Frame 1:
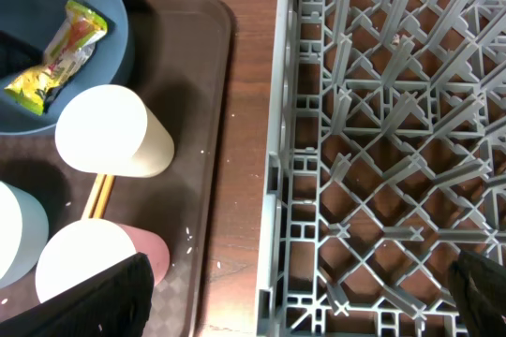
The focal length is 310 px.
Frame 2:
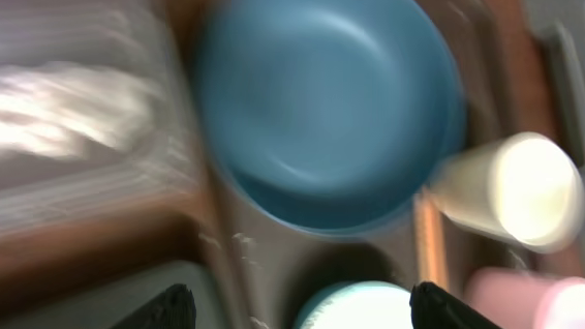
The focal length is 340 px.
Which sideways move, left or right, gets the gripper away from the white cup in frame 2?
left
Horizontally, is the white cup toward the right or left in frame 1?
left
